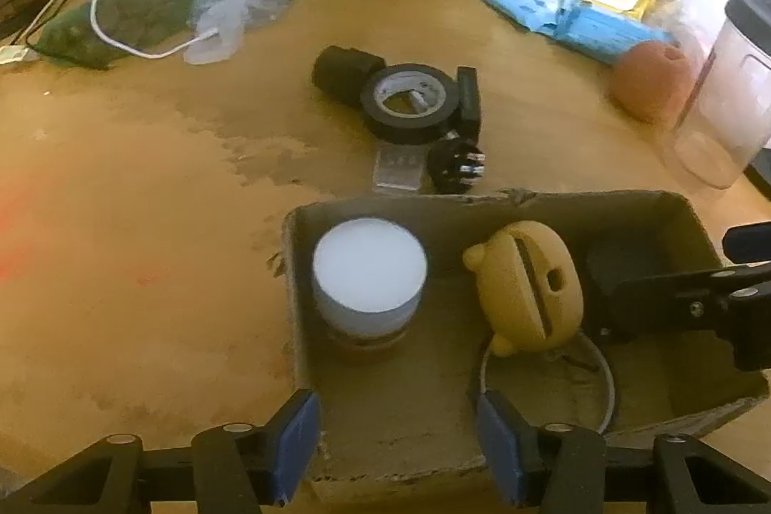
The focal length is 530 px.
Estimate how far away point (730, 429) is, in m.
0.291
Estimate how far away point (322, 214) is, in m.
0.253
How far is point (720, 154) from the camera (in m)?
0.361
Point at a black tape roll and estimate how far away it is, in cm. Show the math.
Position in the image: (426, 99)
Opposite edges: (361, 104), (459, 104)
Size in pixels = 459 − 361 = 98 px
True size ≈ 7.0 cm
Distance = focal length × true size ÷ size in pixels = 530 × 7.0 ÷ 98 = 37.9 cm
